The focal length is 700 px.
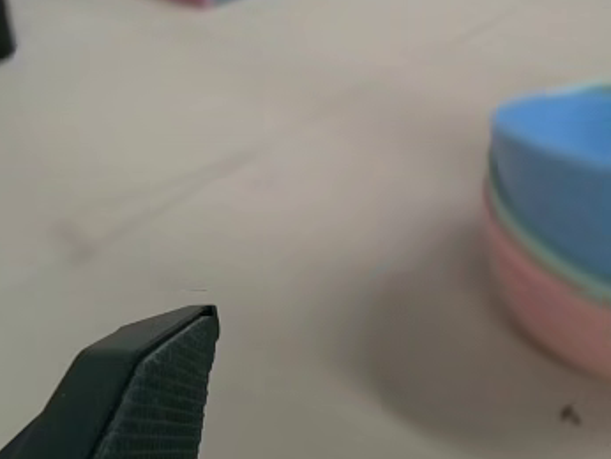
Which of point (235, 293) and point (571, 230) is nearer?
point (571, 230)

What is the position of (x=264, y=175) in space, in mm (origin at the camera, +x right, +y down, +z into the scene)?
(-21, -28, 369)

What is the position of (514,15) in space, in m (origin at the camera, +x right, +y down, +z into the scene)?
(0.170, -0.174, 0.559)

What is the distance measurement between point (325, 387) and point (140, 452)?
0.601ft

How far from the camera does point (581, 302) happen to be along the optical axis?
206 millimetres

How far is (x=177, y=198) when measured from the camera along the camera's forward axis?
0.354 m

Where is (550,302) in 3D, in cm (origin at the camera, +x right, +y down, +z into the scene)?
(7.8, 2.3, 21.6)

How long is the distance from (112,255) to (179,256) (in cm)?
3.0

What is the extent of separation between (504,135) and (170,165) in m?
0.205

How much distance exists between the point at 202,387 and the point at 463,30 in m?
0.484

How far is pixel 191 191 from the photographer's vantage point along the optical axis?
359 mm

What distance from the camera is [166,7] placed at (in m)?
0.561

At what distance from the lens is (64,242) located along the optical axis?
1.073 feet

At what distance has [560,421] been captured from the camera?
0.769 feet

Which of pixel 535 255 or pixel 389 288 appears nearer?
pixel 535 255

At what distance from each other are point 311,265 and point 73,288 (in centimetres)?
10.0

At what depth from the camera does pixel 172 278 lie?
304 mm

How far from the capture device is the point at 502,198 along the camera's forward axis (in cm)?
23.2

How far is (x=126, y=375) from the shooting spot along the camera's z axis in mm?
74
